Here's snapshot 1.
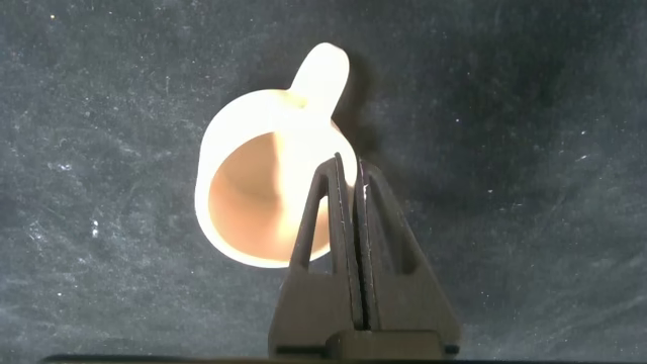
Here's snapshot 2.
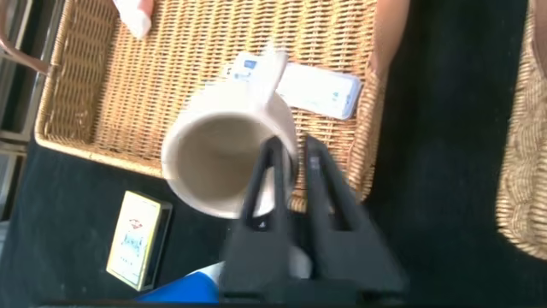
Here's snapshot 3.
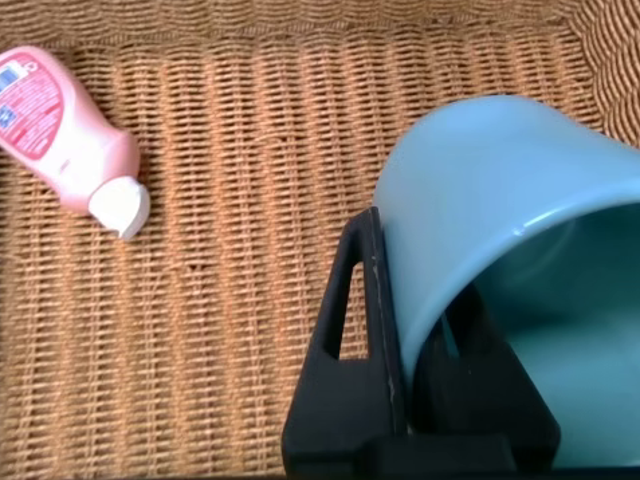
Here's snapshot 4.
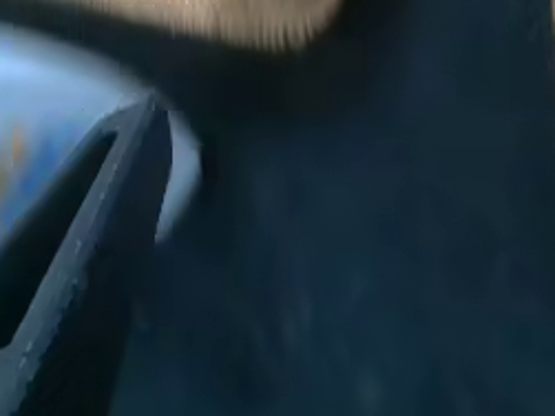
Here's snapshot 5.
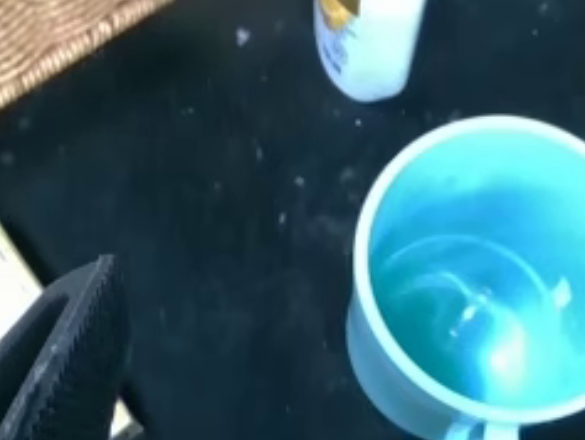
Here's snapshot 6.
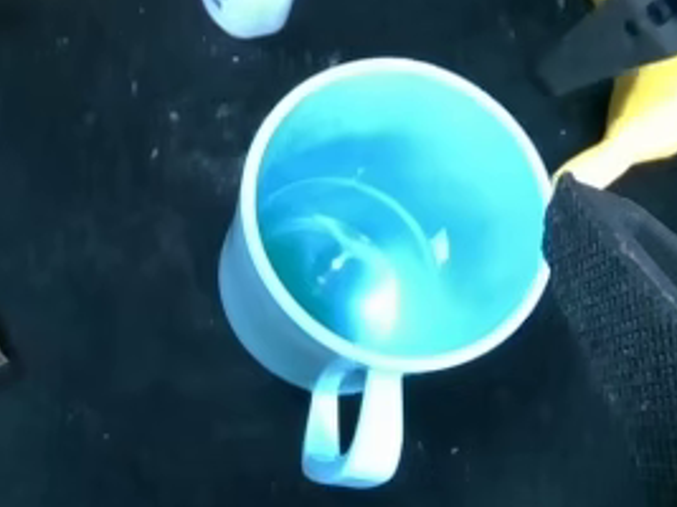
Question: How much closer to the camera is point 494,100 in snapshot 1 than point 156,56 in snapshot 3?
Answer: 15.6 centimeters

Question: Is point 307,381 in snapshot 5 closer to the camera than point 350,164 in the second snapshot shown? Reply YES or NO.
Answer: NO

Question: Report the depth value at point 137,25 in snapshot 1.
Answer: about 10.7 centimeters

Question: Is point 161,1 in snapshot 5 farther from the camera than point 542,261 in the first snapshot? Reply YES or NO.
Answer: YES

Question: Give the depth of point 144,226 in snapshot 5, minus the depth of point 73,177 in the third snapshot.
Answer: 6.5 centimeters

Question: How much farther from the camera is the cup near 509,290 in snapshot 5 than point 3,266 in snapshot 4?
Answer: 16.9 centimeters

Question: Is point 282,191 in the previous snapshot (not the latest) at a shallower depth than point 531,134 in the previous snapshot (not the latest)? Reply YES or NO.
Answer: NO

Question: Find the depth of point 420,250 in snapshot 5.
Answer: about 25.9 centimeters

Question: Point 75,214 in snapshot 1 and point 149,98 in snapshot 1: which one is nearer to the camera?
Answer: point 149,98 in snapshot 1

